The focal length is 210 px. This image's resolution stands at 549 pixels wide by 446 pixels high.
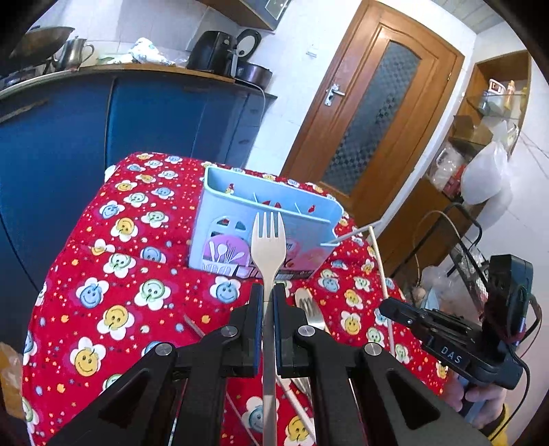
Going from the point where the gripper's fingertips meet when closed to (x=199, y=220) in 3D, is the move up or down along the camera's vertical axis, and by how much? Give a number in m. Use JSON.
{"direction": "up", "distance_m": 0.050}

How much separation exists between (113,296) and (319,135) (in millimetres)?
1504

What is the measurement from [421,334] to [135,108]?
0.779m

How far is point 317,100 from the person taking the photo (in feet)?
4.046

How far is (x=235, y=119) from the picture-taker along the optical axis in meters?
1.078

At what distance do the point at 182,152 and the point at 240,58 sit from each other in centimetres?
95.6

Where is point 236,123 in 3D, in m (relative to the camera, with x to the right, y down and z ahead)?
(-0.199, -0.657, 1.117)

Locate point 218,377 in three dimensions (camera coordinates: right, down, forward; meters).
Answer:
(-0.017, 0.046, 0.055)

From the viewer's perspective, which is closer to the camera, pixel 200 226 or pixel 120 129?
pixel 200 226

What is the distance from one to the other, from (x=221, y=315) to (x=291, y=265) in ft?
0.368

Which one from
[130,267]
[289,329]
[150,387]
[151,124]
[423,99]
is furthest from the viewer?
[423,99]

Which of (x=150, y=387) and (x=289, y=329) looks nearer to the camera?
(x=150, y=387)

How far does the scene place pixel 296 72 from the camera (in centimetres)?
117.7

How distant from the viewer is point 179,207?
0.321 m

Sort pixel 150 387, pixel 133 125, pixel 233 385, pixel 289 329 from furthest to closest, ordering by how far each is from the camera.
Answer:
pixel 133 125
pixel 233 385
pixel 289 329
pixel 150 387

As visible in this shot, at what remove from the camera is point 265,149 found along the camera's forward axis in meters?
1.560

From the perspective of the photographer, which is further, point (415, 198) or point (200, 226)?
point (415, 198)

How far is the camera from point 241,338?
0.078 m

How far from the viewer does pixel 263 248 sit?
0.464 feet

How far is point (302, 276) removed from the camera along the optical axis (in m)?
0.310

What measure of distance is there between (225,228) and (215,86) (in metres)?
0.841

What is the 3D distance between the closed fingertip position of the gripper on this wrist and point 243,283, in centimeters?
13.6

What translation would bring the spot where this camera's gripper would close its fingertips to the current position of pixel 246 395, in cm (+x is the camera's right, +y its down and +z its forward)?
(-2.1, 11.4, 2.5)

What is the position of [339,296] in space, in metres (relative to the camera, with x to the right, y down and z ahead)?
(0.106, 0.092, 0.299)

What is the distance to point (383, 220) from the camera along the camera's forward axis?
1.474m

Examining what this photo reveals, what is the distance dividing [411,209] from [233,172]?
53.85 inches

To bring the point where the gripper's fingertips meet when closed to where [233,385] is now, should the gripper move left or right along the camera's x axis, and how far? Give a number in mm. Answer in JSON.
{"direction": "left", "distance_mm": 34}
